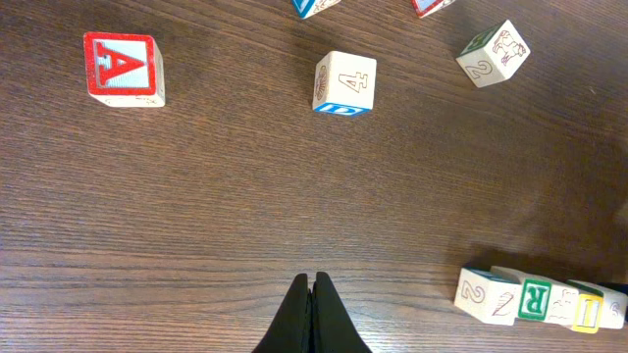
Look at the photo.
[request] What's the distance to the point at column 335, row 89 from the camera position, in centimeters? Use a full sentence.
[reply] The point at column 335, row 89 is at a depth of 18.6cm.
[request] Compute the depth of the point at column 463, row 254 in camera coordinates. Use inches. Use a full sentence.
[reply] The point at column 463, row 254 is at a depth of 10.0in.
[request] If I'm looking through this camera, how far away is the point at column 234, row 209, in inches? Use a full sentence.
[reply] The camera sees the point at column 234, row 209 at a depth of 7.9in.
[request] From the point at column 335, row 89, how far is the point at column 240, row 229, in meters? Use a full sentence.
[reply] The segment joining the point at column 335, row 89 and the point at column 240, row 229 has a length of 0.104m.
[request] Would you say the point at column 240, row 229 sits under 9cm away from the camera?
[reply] No.
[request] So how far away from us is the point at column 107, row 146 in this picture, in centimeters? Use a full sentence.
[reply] From the lens, the point at column 107, row 146 is about 17.8cm away.
